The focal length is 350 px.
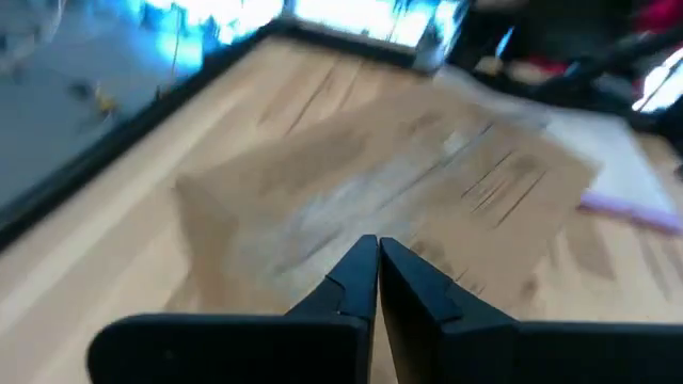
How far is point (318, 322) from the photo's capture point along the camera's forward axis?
0.116ft

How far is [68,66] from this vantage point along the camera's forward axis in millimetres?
1951

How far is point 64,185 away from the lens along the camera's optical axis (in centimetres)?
32.8

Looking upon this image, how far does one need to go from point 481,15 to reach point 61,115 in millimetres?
1899

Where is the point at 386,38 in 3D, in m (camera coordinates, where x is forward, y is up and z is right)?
(0.686, 0.313, 0.084)

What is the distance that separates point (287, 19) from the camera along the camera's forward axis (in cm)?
67.9

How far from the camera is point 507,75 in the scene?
63.6 centimetres

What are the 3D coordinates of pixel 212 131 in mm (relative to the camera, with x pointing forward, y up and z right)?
(429, 80, -164)

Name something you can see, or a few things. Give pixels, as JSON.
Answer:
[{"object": "box", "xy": [406, 192]}]

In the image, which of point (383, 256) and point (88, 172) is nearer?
point (383, 256)

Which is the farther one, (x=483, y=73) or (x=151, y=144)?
(x=483, y=73)

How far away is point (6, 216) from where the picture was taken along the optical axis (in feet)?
0.965

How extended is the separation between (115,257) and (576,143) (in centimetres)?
62.5

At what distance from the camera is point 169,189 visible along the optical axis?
35.2 cm

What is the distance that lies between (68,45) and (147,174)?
8.164ft

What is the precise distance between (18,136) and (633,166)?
207.2 cm

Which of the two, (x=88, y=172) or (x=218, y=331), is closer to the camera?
(x=218, y=331)

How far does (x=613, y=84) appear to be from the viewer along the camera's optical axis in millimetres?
631
